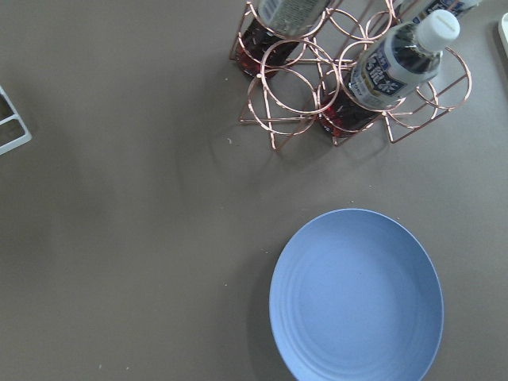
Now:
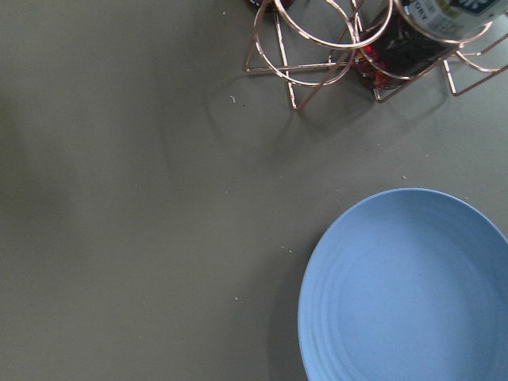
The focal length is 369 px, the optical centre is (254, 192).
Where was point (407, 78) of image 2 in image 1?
[353, 132]
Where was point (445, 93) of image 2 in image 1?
[385, 141]
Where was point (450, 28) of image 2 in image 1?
[376, 102]
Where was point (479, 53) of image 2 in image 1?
[411, 113]
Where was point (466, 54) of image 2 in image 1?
[400, 113]
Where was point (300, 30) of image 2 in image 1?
[277, 101]
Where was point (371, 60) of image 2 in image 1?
[328, 118]
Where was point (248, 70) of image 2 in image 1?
[241, 120]
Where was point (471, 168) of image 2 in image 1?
[402, 197]
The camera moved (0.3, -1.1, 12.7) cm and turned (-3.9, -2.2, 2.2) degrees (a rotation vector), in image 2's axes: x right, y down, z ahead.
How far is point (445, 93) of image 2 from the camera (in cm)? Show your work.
In image 1: (385, 141)
Lens distortion: small
Without the rotation = (385, 141) rotated by (3.9, 2.2, -2.2) degrees = (400, 109)
Shift in x = 400 - 445 = -45 px
Pixels from centre = 400 - 254 = 146 px
Depth = (focal length * move right - pixels from centre * move ahead) / shift = (369 * 0.3 - 146 * 12.7) / (-45) = (110.7 - 1854.2) / (-45) = -1743.5 / (-45) = 38.7 cm
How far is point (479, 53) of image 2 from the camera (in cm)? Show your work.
In image 1: (411, 113)
Lens distortion: small
Without the rotation = (411, 113) rotated by (3.9, 2.2, -2.2) degrees = (427, 78)
Shift in x = 427 - 479 = -52 px
Pixels from centre = 427 - 254 = 173 px
Depth = (focal length * move right - pixels from centre * move ahead) / shift = (369 * 0.3 - 173 * 12.7) / (-52) = (110.7 - 2197.1) / (-52) = -2086.4 / (-52) = 40.1 cm
